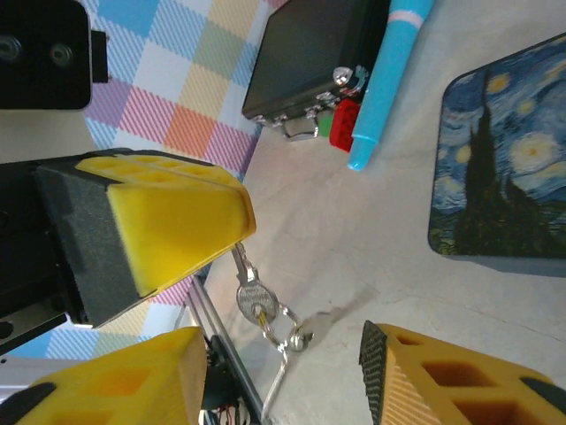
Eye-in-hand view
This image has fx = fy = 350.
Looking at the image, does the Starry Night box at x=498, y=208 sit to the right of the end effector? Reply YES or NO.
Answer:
YES
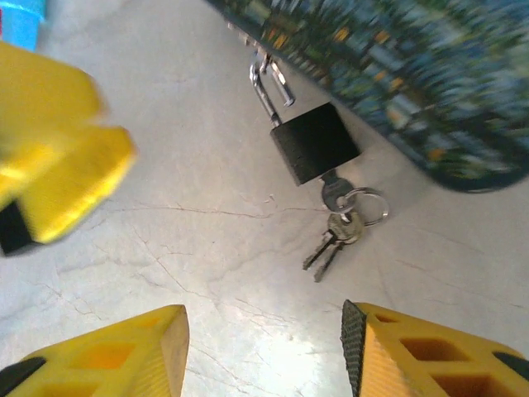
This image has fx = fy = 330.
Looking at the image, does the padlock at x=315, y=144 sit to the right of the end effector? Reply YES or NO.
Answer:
YES
